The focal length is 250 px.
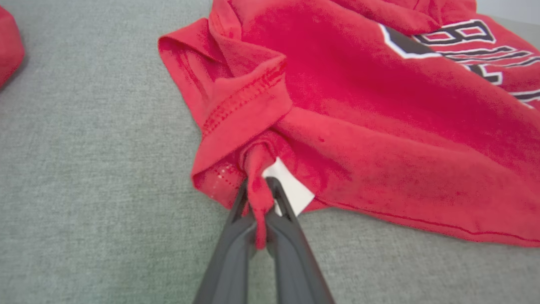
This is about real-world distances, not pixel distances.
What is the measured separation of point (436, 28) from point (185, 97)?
0.209 m

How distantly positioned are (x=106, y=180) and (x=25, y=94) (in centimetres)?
8.6

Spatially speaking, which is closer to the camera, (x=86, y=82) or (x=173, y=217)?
(x=173, y=217)

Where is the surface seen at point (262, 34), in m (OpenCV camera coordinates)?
(-0.005, -0.072, 0.148)

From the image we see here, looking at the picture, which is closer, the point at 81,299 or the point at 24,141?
the point at 81,299

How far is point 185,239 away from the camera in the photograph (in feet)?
0.336

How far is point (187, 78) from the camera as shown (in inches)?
5.75

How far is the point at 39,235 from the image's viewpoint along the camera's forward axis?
0.095 metres

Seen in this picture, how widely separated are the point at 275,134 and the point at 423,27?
176mm

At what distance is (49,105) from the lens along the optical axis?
130 millimetres

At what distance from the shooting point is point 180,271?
96 mm

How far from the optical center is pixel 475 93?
142 mm

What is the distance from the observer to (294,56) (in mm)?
149

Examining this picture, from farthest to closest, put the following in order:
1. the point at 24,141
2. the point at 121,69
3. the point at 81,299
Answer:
the point at 121,69 > the point at 24,141 > the point at 81,299

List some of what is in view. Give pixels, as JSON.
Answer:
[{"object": "white tag", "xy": [293, 190]}]

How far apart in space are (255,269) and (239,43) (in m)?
0.113

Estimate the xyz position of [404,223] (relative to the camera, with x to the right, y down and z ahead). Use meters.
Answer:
(0.065, 0.034, 0.123)

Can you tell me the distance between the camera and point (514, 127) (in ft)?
0.471
